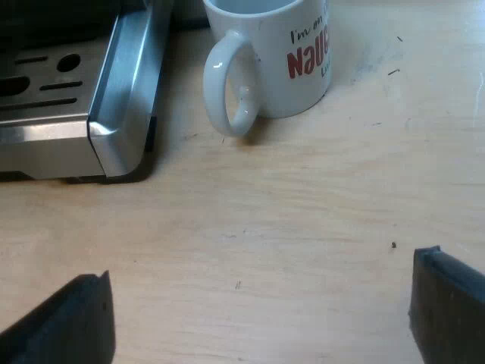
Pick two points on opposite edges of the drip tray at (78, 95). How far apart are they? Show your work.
Real span: about 11.5 cm
Edges: (86, 31), (86, 175)
Span in pixels = 175 - 31 = 144 px
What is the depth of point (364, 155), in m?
0.323
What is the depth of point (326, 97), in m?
0.357
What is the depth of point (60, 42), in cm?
36.4
